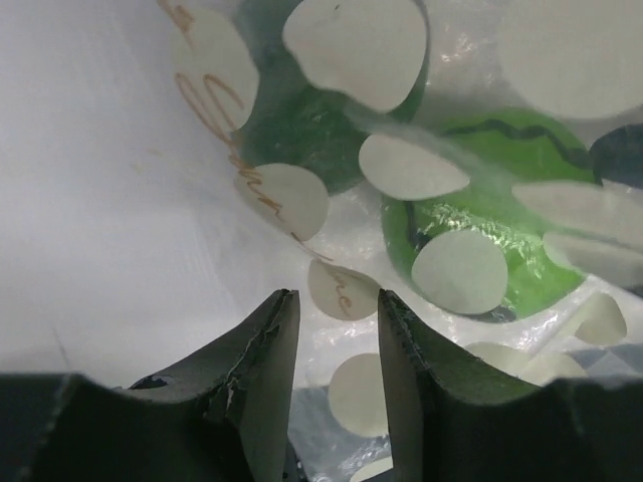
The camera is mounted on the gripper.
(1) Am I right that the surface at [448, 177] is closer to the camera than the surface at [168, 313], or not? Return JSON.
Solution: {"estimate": true}
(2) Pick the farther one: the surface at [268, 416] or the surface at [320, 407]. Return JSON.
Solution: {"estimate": "surface at [320, 407]"}
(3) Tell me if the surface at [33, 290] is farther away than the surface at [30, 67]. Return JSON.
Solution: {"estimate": true}
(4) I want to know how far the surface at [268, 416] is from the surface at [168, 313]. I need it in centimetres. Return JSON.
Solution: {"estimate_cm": 15.7}
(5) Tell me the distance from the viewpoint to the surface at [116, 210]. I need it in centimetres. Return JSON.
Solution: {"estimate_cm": 20.3}
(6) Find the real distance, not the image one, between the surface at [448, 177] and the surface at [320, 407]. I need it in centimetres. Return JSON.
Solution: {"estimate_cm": 16.5}
